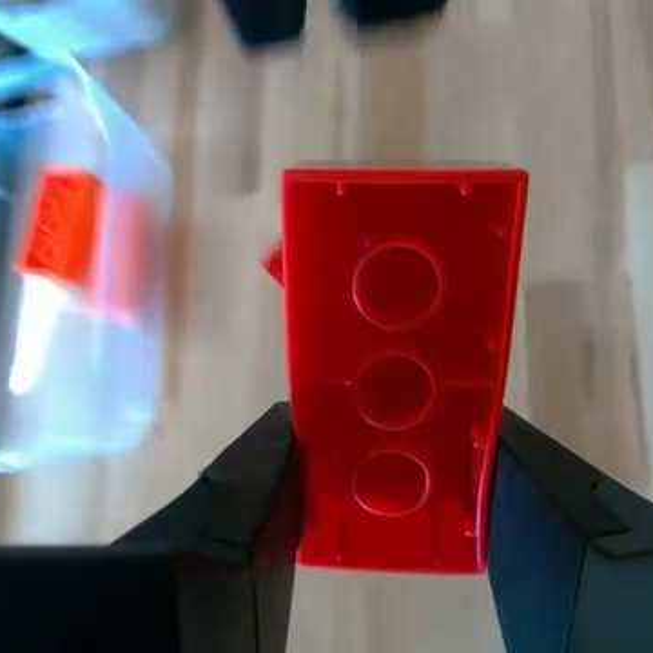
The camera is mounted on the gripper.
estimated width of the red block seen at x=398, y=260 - 1.2 inches
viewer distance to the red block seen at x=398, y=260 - 3.2 inches
